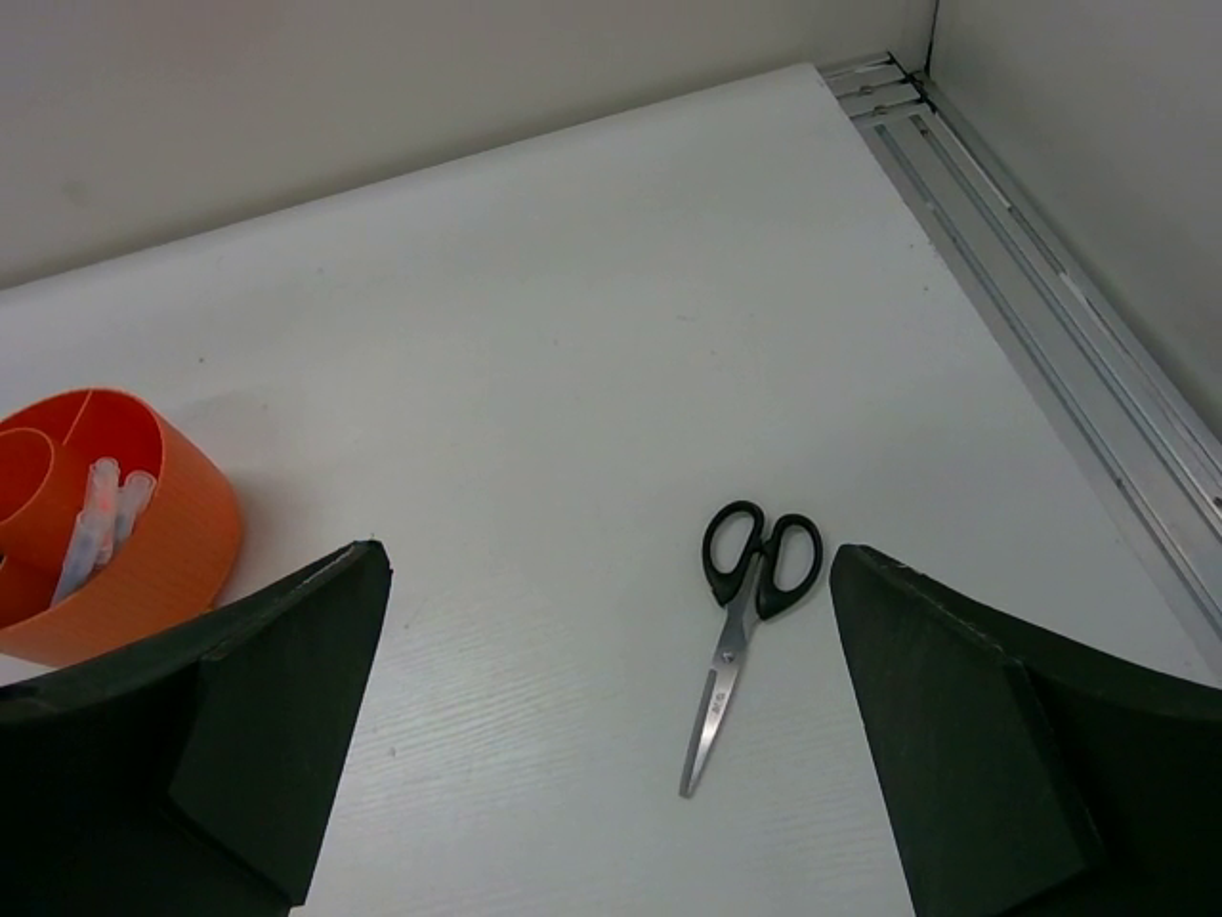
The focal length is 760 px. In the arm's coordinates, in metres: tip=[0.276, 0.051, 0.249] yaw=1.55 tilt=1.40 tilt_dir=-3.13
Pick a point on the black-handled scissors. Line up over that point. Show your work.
Black-handled scissors: at (741, 612)
Going straight down, the gripper lands at: (693, 764)
Gap right in the image ≈ 0.029 m
Gap up in the image ≈ 0.075 m
Image right, in the arm's axes = (cos(yaw), sin(yaw)) = (cos(1.55), sin(1.55)) = (0.021, 1.000)
Image up, in the arm's axes = (-sin(yaw), cos(yaw)) = (-1.000, 0.021)
Move = gap right · image right + gap up · image up = 0.029 · (0.021, 1.000) + 0.075 · (-1.000, 0.021) = (-0.074, 0.031) m
Goal = tip + move = (0.276, 0.051) + (-0.074, 0.031) = (0.202, 0.082) m
Distance to move = √((-0.074)² + 0.031²) = 0.080 m
Lined up before moving (within 0.02 m)? 0.080 ≥ 0.02, so no
